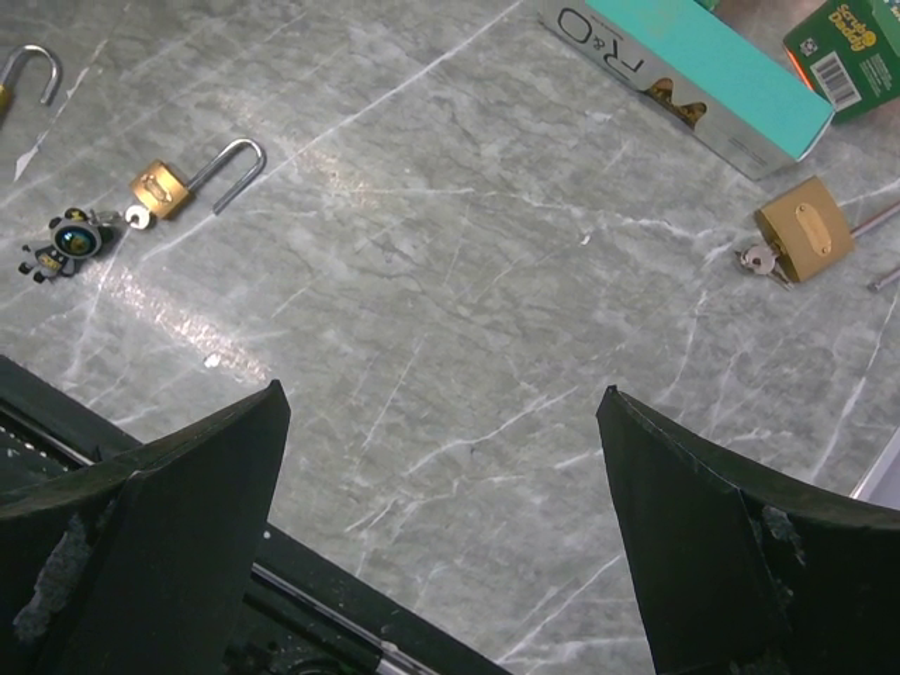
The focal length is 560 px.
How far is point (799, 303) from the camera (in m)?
0.383
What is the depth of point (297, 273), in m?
0.369
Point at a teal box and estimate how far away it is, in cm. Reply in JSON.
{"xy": [670, 49], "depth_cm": 32.5}
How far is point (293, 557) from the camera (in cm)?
38.2
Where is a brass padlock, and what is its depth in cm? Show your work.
Position in the image: (805, 225)
Edges: (784, 192), (826, 266)
Size in the image = sqrt((826 - 784)^2 + (266 - 192)^2) = 85 px
Real size ≈ 5.7 cm
Distance from the camera = focal length * real size / size in the image = 560 * 5.7 / 85 = 37.6 cm
